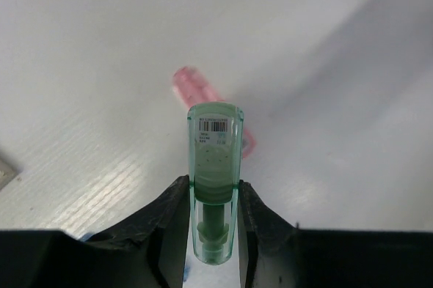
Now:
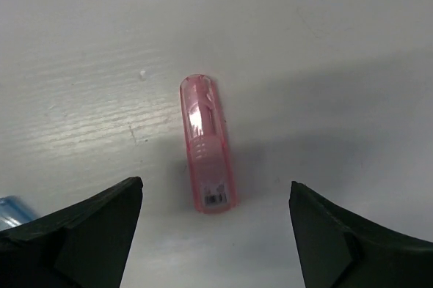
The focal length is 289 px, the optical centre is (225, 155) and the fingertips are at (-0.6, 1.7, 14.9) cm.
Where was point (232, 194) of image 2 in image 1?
[248, 135]
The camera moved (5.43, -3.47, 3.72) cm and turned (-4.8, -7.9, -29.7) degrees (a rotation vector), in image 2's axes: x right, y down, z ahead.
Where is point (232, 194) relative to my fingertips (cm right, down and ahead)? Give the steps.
Match in image 1: (248, 135)
Lens distortion: small
With the camera's turn undone = (248, 135) rotated by (4.8, 7.9, 29.7) degrees = (301, 136)
Shift in x = 301 - 232 = 69 px
Pixels from centre = 301 - 225 = 76 px
Depth = (focal length × move right - pixels from centre × move ahead) / shift = (289 × 5.43 - 76 × 3.72) / 69 = (1569.27 - 282.72) / 69 = 1286.55 / 69 = 18.6 cm
Right of the camera = (x - centre x) × depth / focal length = (232 - 225) × 18.6 / 289 = 0.5 cm
Down from the camera = (y - centre y) × depth / focal length = (194 - 155) × 18.6 / 289 = 2.5 cm
From the fingertips = (right, down, depth) - fingertips = (0.5, 2.5, 18.6) - (-0.6, 1.7, 14.9) = (1.1, 0.8, 3.7) cm
If I closed now, would that point be between the fingertips? no
